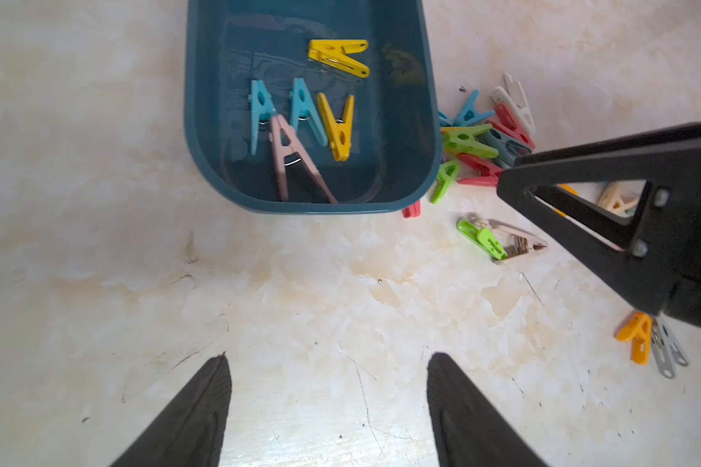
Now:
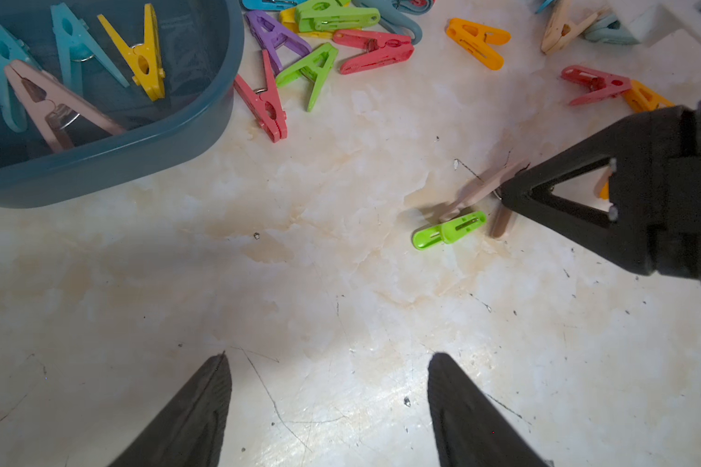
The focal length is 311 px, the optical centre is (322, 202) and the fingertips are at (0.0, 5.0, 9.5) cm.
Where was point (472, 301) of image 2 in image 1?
[512, 385]
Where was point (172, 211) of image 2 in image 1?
[330, 244]
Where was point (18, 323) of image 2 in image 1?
[219, 288]
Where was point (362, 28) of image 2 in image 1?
[481, 157]
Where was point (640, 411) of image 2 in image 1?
out of view
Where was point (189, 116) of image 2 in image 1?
[384, 208]
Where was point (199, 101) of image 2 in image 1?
[397, 203]
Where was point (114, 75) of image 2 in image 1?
[318, 136]
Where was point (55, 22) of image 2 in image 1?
[294, 89]
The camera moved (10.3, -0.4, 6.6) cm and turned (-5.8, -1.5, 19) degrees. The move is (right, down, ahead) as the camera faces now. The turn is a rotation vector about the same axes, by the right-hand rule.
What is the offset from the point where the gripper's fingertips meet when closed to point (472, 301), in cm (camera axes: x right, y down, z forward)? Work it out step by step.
Match in image 1: (512, 385)
Lens distortion: small
Without the rotation = (512, 385) rotated by (5.8, 1.5, -19) degrees = (558, 279)
Shift in x = 558 - 472 = 86 px
Pixels from centre = 558 - 322 = 236 px
Depth = (focal length * move right - pixels from centre * move ahead) / shift = (311 * 10.3 - 236 * 6.6) / 86 = (3203.3 - 1557.6) / 86 = 1645.7 / 86 = 19.1 cm
Right of the camera ≈ 9.2 cm
Down from the camera ≈ 5.7 cm
Offset = (right, down, depth) - fingertips = (9.2, 5.7, 19.1) - (0.0, 5.0, 9.5) = (9.2, 0.7, 9.6) cm
Is that point where the fingertips would close? no
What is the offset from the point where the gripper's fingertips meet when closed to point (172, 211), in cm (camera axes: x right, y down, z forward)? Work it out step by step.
Match in image 1: (330, 244)
Lens distortion: small
Without the rotation = (330, 244) rotated by (5.8, 1.5, -19) degrees = (346, 207)
Shift in x = 346 - 172 = 174 px
Pixels from centre = 346 - 322 = 24 px
Depth = (focal length * move right - pixels from centre * move ahead) / shift = (311 * 10.3 - 24 * 6.6) / 174 = (3203.3 - 158.4) / 174 = 3044.9 / 174 = 17.5 cm
Right of the camera = (x - centre x) * depth / focal length = (172 - 322) * 17.5 / 311 = -8.4 cm
Down from the camera = (y - centre y) * depth / focal length = (211 - 202) * 17.5 / 311 = 0.5 cm
Offset = (right, down, depth) - fingertips = (-8.4, 0.5, 17.5) - (0.0, 5.0, 9.5) = (-8.4, -4.5, 8.0) cm
Is that point where the fingertips would close? no
